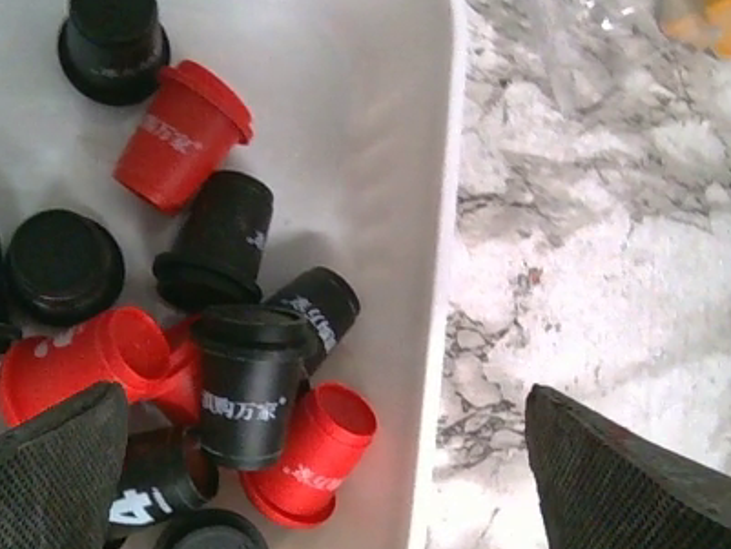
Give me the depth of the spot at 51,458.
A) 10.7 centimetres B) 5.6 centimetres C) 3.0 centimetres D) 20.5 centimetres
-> A)
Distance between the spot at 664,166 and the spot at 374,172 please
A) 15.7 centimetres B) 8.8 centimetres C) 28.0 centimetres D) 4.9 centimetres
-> A)
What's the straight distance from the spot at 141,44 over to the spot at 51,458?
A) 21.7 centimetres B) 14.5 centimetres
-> B)
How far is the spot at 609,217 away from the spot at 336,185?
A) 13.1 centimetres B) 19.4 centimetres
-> A)
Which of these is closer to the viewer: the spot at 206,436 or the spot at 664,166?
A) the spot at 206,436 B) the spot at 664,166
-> A)
